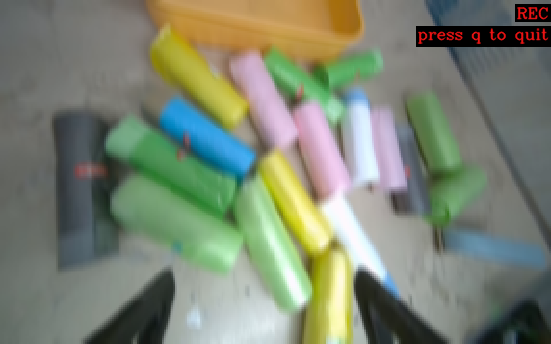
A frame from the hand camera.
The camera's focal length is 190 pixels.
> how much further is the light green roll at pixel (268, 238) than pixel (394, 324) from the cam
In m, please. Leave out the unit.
0.146
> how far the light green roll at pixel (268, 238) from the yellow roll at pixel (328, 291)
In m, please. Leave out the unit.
0.094
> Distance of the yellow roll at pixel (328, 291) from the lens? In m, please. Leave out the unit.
0.223
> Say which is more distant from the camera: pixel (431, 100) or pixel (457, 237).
pixel (431, 100)
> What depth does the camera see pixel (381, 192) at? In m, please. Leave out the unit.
0.329
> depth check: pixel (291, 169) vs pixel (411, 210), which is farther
pixel (411, 210)
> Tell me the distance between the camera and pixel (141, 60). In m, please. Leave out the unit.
0.274
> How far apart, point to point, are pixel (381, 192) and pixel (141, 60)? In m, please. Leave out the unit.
0.420
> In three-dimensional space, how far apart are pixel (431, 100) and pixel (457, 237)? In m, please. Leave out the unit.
0.229
